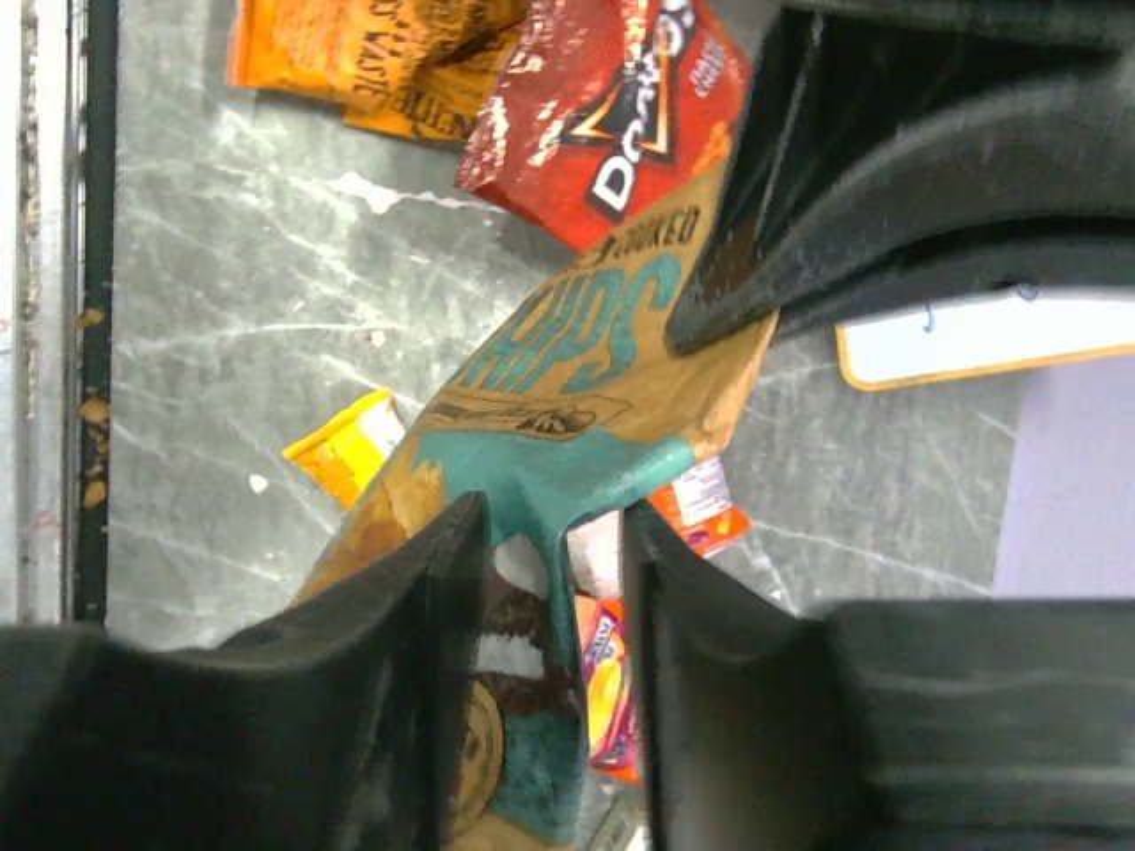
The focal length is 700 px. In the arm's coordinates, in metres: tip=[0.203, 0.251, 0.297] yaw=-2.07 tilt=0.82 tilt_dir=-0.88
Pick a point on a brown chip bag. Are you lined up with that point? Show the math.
Brown chip bag: pixel (573, 415)
Where the gripper would land if lowered straight down: (566, 499)
Offset right in the picture: about 0.010 m
Offset up in the picture: about 0.016 m
Picture right, in the arm's axes = (cos(yaw), sin(yaw)) = (cos(-2.07), sin(-2.07)) = (-0.479, -0.878)
Picture up, in the arm's axes = (-sin(yaw), cos(yaw)) = (0.878, -0.479)
Move = offset right * picture right + offset up * picture up = 0.010 * (-0.479, -0.878) + 0.016 * (0.878, -0.479) = (0.009, -0.016) m
Target = tip + move = (0.203, 0.251) + (0.009, -0.016) = (0.212, 0.235) m
Distance to move = sqrt(0.009^2 + (-0.016)^2) = 0.018 m
Lined up (within 0.02 m)? 0.018 < 0.02, so yes
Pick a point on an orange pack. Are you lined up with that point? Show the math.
Orange pack: pixel (348, 52)
Where the gripper would land if lowered straight down: (566, 499)
Offset right in the picture: about -0.024 m
Offset up in the picture: about 0.172 m
Picture right, in the arm's axes = (cos(yaw), sin(yaw)) = (cos(-2.07), sin(-2.07)) = (-0.479, -0.878)
Picture up, in the arm's axes = (-sin(yaw), cos(yaw)) = (0.878, -0.479)
Move = offset right * picture right + offset up * picture up = -0.024 * (-0.479, -0.878) + 0.172 * (0.878, -0.479) = (0.163, -0.061) m
Target = tip + move = (0.203, 0.251) + (0.163, -0.061) = (0.366, 0.190) m
Distance to move = sqrt(0.163^2 + (-0.061)^2) = 0.174 m
Lined up (within 0.02 m)? 0.174 >= 0.02, so no
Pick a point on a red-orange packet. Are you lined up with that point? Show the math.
Red-orange packet: pixel (616, 101)
Where the gripper would land if lowered straight down: (566, 499)
Offset right in the picture: about 0.103 m
Offset up in the picture: about 0.151 m
Picture right, in the arm's axes = (cos(yaw), sin(yaw)) = (cos(-2.07), sin(-2.07)) = (-0.479, -0.878)
Picture up, in the arm's axes = (-sin(yaw), cos(yaw)) = (0.878, -0.479)
Move = offset right * picture right + offset up * picture up = 0.103 * (-0.479, -0.878) + 0.151 * (0.878, -0.479) = (0.083, -0.163) m
Target = tip + move = (0.203, 0.251) + (0.083, -0.163) = (0.286, 0.088) m
Distance to move = sqrt(0.083^2 + (-0.163)^2) = 0.183 m
Lined up (within 0.02 m)? 0.183 >= 0.02, so no
